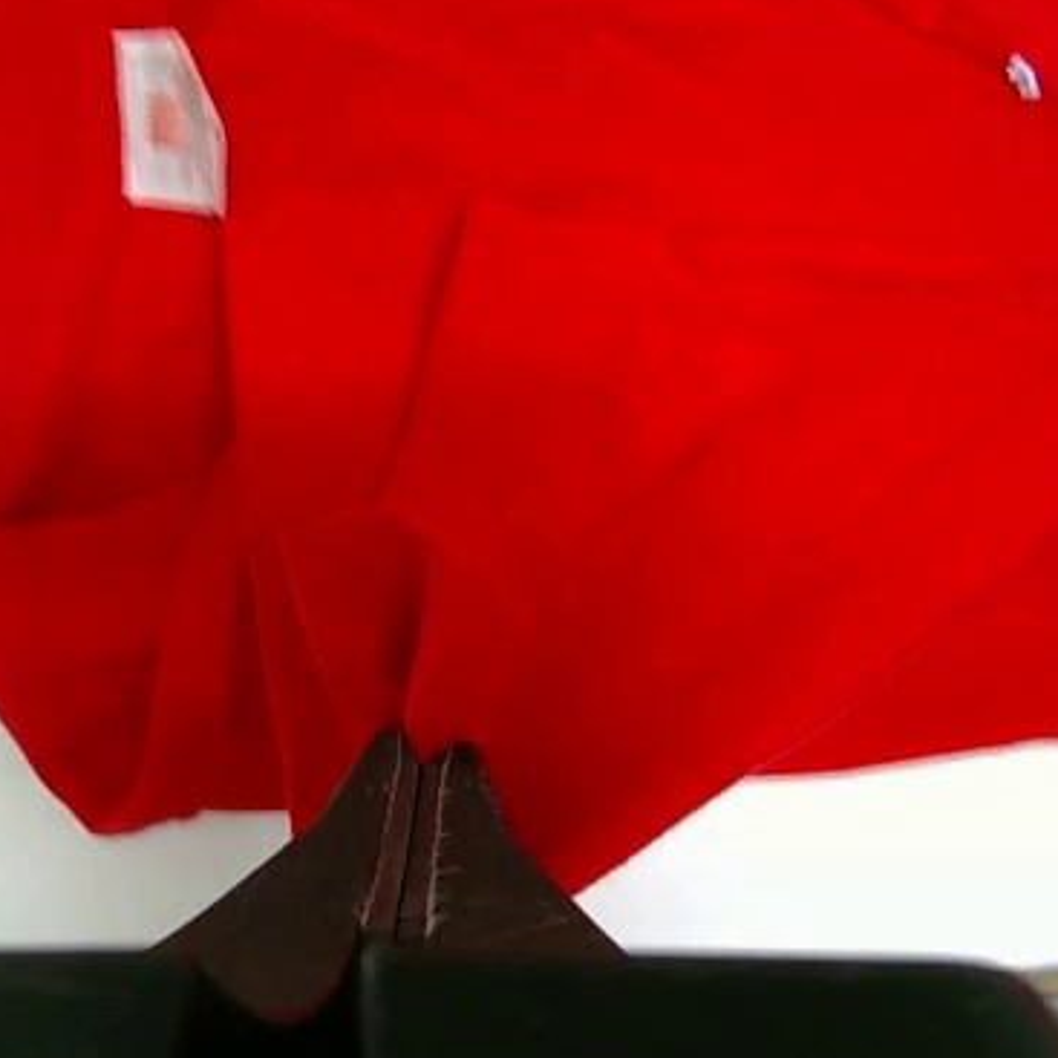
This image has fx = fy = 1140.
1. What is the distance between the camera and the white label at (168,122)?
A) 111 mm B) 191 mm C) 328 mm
B
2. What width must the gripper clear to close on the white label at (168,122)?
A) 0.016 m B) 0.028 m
A
